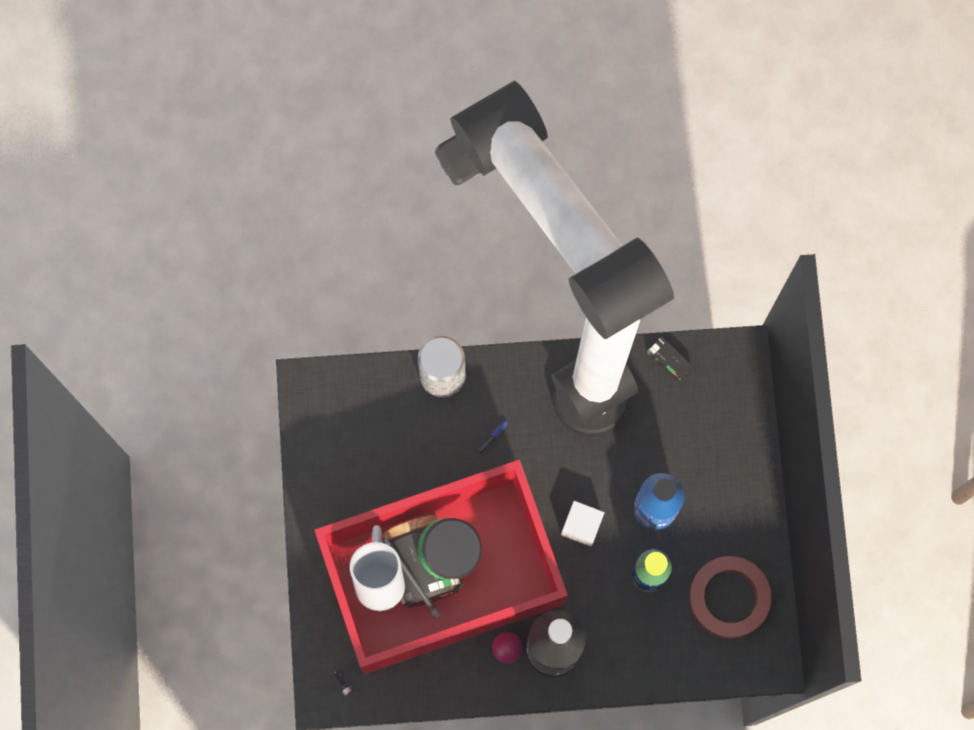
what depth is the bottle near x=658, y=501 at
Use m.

2.99 meters

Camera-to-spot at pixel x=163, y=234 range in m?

4.01 meters

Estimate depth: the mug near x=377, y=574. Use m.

3.04 meters

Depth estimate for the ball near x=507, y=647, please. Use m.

3.06 meters

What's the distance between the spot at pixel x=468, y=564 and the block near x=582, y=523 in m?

0.19 meters

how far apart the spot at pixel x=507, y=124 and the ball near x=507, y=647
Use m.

0.79 meters

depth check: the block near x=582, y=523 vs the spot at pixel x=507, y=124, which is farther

the block near x=582, y=523

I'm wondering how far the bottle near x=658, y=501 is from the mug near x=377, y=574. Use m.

0.41 meters

